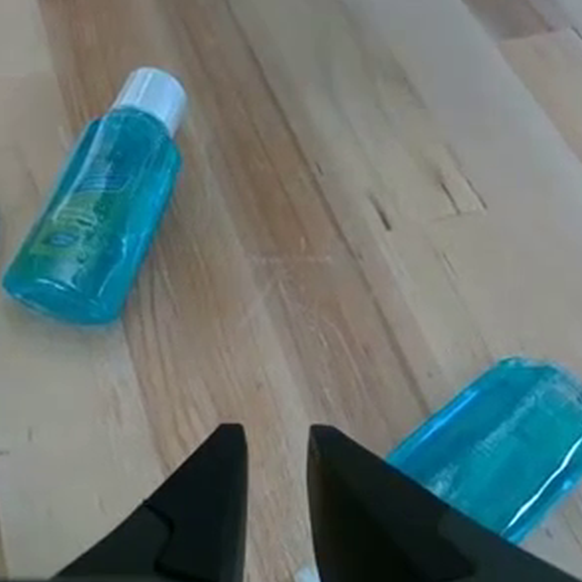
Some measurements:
Question: To keep the blue bottle located at (82, 256) in view, which half of the photo should you cover, the right or left?
Answer: right

Question: Would the blue bottle located at (82, 256) appear on the right or left if this photo were shown unmirrored?
Answer: left

Question: In top-left-origin pixel coordinates, would checking whether the y of the blue bottle located at (82, 256) exceeds the y of the white cap located at (151, 92) return true?
Answer: yes

Question: If the photo were a map with north at the top, would the blue bottle located at (82, 256) be south of the white cap located at (151, 92)?
Answer: yes

